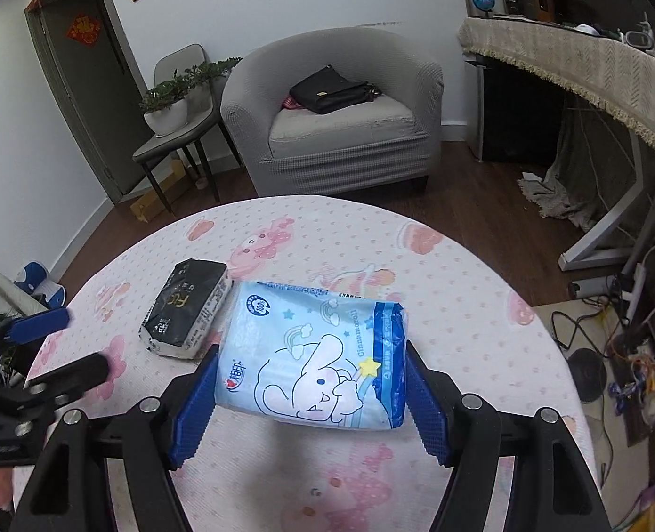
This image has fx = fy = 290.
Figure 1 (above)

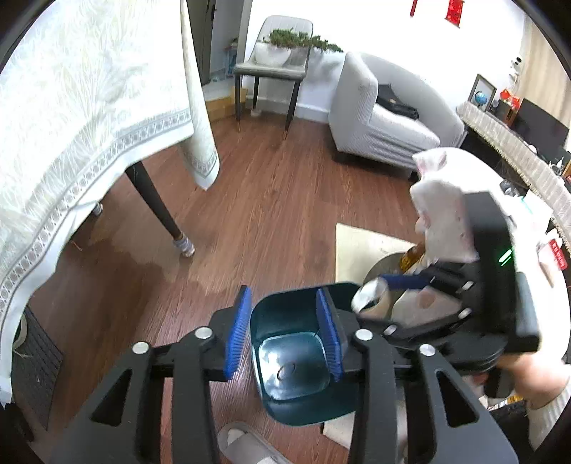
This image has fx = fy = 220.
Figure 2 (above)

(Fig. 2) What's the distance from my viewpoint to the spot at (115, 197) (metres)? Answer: 0.780
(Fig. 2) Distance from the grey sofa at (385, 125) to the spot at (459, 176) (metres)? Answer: 0.834
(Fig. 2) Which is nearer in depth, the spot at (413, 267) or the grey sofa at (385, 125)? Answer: spot at (413, 267)
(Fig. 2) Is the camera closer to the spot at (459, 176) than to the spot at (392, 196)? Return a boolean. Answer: True
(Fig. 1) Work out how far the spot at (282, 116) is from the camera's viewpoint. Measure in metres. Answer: 0.999
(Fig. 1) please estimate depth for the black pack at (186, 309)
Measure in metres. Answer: 0.171
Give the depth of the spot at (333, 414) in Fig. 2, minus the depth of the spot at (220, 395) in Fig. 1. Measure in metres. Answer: 0.161
